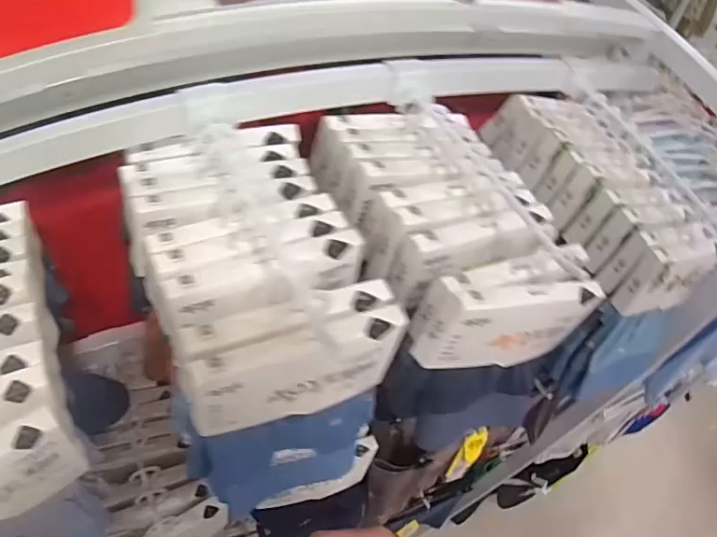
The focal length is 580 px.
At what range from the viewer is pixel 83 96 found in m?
0.344

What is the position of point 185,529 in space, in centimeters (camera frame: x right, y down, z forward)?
(-14.9, 22.6, 44.7)

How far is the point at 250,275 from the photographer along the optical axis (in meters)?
0.321

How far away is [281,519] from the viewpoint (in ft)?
1.793

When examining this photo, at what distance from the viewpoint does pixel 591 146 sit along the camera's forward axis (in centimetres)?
47.8

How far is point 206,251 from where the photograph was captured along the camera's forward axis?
1.055 ft

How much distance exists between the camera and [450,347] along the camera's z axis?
348 mm

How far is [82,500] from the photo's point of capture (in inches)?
11.88

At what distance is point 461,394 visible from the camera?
1.260ft

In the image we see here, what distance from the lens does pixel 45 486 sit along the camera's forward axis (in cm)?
26.4
